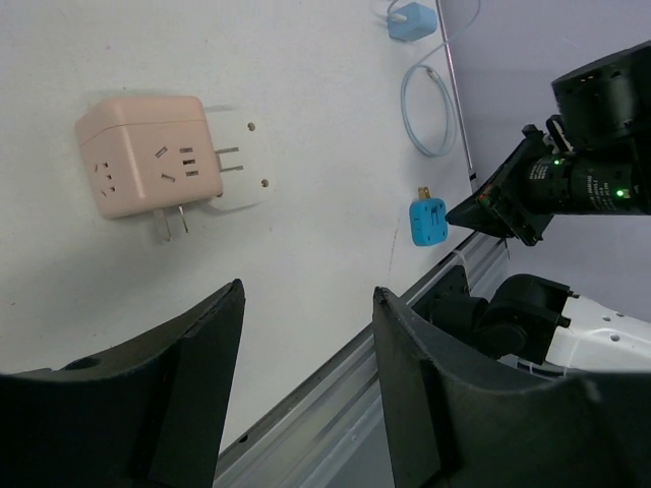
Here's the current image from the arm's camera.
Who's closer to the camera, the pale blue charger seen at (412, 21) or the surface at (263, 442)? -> surface at (263, 442)
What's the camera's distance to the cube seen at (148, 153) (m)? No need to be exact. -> 0.20
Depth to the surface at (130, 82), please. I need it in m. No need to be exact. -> 0.25
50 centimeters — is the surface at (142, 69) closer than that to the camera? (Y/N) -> Y
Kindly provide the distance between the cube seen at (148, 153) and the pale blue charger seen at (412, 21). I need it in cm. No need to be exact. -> 37
